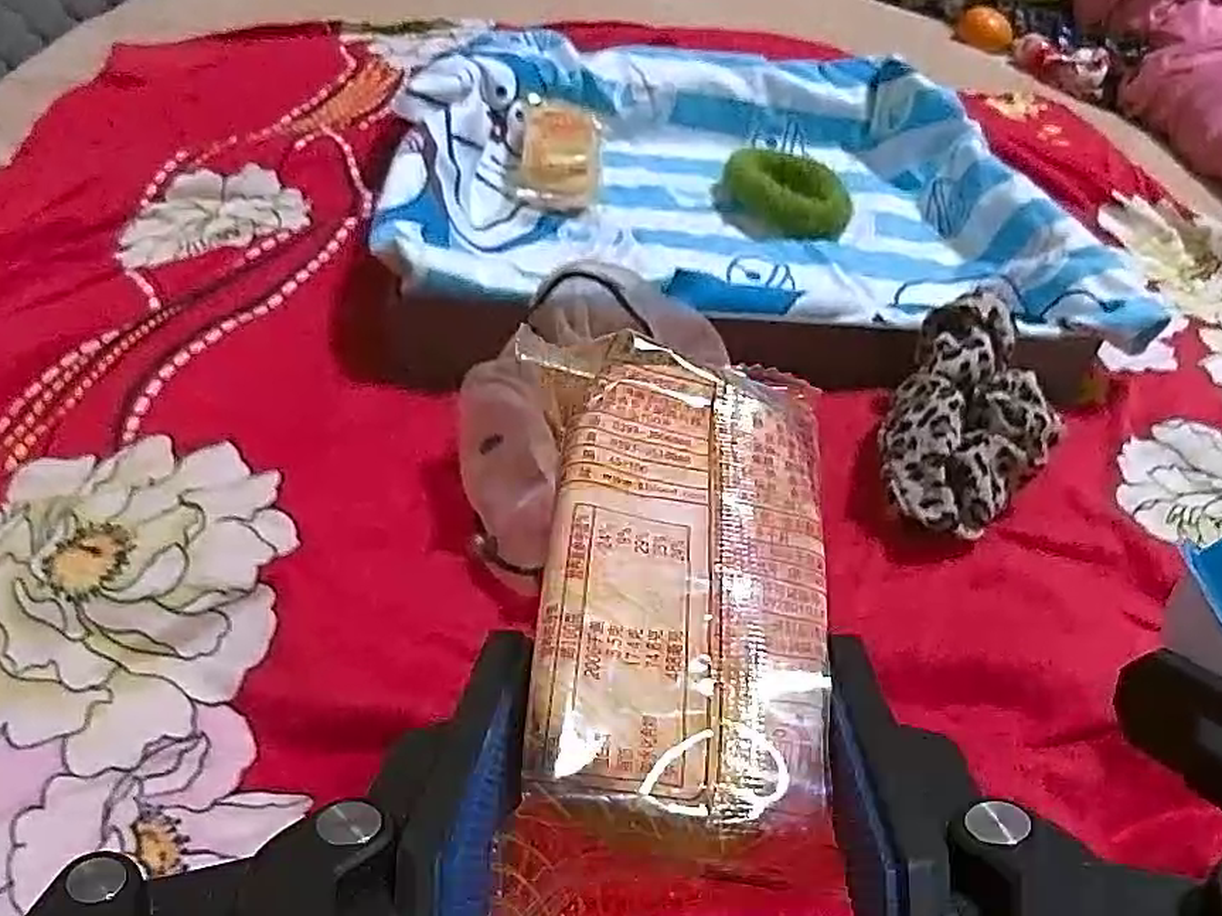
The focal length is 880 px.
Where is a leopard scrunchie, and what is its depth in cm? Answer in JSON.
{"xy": [964, 431], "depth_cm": 29.0}
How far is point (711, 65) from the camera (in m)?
0.49
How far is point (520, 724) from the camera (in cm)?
10.1
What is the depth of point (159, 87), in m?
0.47
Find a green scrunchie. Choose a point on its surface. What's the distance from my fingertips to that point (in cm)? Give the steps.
Where the fingertips would meet: at (681, 658), depth: about 13.1 cm
Green scrunchie: at (780, 193), depth: about 42.1 cm
Forward = object depth - fingertip depth = 42.1 - 13.1 = 29.0 cm
Right of the fingertips: about 4.8 cm
Down from the fingertips: about -15.2 cm
Straight-line distance = sqrt(forward^2 + right^2 + down^2) = sqrt(29.0^2 + 4.8^2 + (-15.2)^2) = 33.1 cm
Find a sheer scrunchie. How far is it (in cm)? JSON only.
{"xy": [504, 435], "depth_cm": 25.5}
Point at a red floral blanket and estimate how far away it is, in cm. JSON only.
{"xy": [33, 534], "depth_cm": 21.1}
